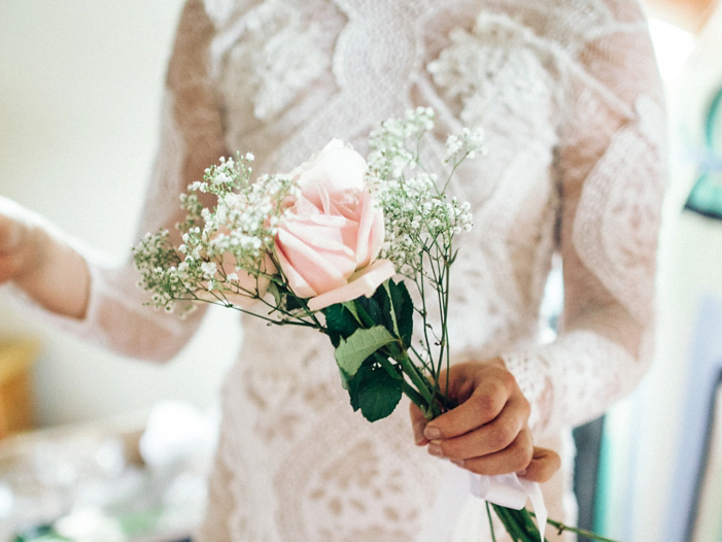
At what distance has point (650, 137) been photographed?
43cm

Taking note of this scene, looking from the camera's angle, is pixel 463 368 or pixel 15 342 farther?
pixel 15 342

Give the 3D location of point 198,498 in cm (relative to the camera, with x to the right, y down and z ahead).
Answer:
(-24, 34, 94)

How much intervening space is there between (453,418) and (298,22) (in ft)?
1.09

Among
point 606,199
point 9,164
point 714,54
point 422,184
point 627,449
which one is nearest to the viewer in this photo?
point 422,184

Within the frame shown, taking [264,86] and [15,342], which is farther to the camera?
[15,342]

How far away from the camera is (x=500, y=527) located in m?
0.47

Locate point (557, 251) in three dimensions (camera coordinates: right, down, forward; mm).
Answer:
(155, -15, 499)

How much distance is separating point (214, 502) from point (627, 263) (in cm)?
43

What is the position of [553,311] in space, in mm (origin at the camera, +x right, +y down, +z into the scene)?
(173, 37, 571)

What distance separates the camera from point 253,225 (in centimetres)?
28

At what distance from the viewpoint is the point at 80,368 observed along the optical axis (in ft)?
3.42

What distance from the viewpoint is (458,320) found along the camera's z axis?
1.56ft

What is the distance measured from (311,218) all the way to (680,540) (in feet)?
1.82

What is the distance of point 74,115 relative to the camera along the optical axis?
868 mm

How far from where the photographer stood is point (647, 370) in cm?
45

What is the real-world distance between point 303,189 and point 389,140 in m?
0.07

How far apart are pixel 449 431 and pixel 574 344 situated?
130 millimetres

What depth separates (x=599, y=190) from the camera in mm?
434

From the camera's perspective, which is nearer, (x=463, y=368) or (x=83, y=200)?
(x=463, y=368)

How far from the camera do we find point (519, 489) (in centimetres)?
35

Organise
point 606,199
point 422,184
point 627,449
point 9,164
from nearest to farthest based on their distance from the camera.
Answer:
1. point 422,184
2. point 606,199
3. point 627,449
4. point 9,164

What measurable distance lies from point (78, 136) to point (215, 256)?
68 cm
